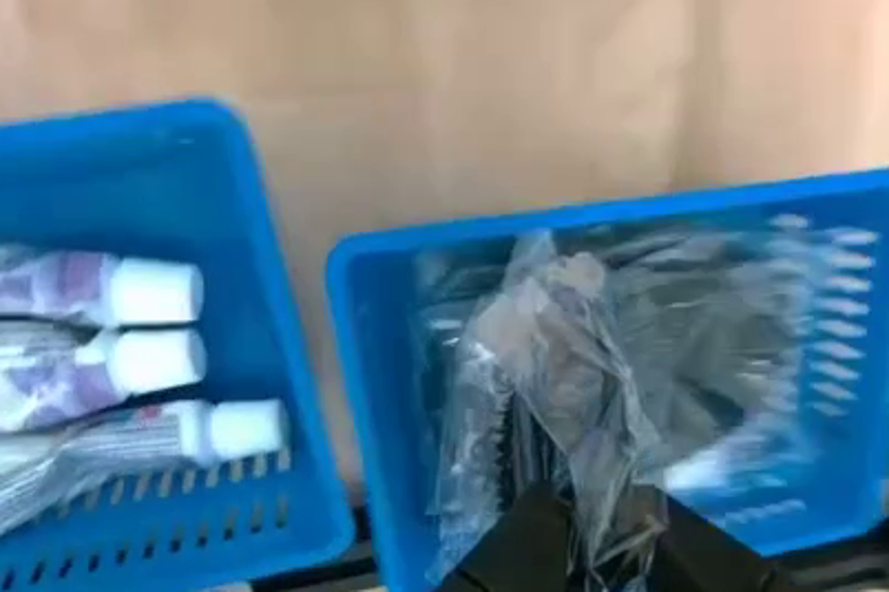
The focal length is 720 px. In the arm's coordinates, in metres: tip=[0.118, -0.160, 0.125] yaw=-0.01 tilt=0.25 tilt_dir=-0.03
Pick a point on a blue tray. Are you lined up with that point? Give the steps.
Blue tray: at (131, 182)
Spot straight below the gripper: (457, 317)
Error right in the picture ~ -0.087 m
Error up in the picture ~ 0.038 m
Picture right, in the arm's axes = (cos(yaw), sin(yaw)) = (cos(-0.01), sin(-0.01)) = (1.000, -0.010)
Picture up, in the arm's axes = (-sin(yaw), cos(yaw)) = (0.010, 1.000)
Move = error right * picture right + error up * picture up = -0.087 * (1.000, -0.010) + 0.038 * (0.010, 1.000) = (-0.087, 0.039) m
Goal = tip + move = (0.118, -0.160) + (-0.087, 0.039) = (0.031, -0.121) m
Distance to move = sqrt((-0.087)**2 + 0.039**2) = 0.095 m
Lined up (within 0.02 m)? 0.095 >= 0.02, so no
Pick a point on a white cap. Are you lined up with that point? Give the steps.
White cap: at (155, 290)
Spot straight below the gripper: (457, 317)
Error right in the picture ~ -0.083 m
Error up in the picture ~ 0.010 m
Picture right, in the arm's axes = (cos(yaw), sin(yaw)) = (cos(-0.01), sin(-0.01)) = (1.000, -0.010)
Picture up, in the arm's axes = (-sin(yaw), cos(yaw)) = (0.010, 1.000)
Move = error right * picture right + error up * picture up = -0.083 * (1.000, -0.010) + 0.010 * (0.010, 1.000) = (-0.083, 0.011) m
Goal = tip + move = (0.118, -0.160) + (-0.083, 0.011) = (0.035, -0.149) m
Distance to move = sqrt((-0.083)**2 + 0.011**2) = 0.084 m
Lined up (within 0.02 m)? 0.084 >= 0.02, so no
